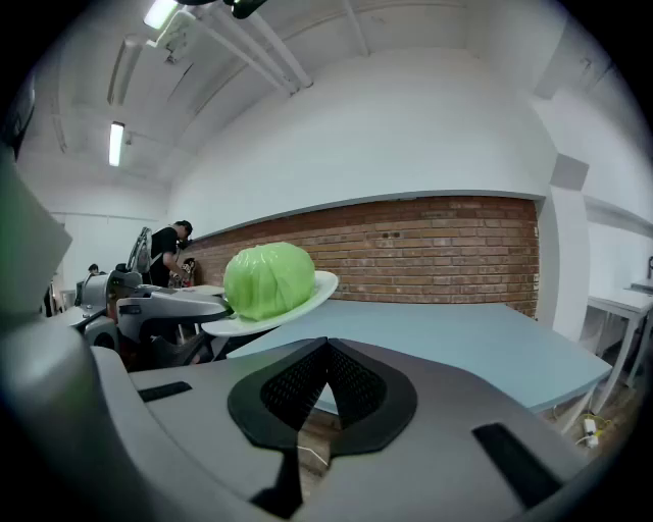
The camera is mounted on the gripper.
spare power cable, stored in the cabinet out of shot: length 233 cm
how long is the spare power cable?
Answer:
The spare power cable is 233 cm long.
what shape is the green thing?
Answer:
It's a rounded dome, like a slightly flattened ball.
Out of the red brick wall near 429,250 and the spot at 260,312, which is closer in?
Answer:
the spot at 260,312
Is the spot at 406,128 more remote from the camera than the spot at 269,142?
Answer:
no
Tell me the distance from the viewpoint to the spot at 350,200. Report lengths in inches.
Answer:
36 inches
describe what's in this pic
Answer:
A fisheye wrist-camera view of a white-walled room with a brick section, a pale blue table, a robot arm holding a white plate with a round green object on it, and a person in dark clothes in the background.
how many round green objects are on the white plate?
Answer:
just one
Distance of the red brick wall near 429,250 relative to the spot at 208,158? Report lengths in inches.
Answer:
115 inches
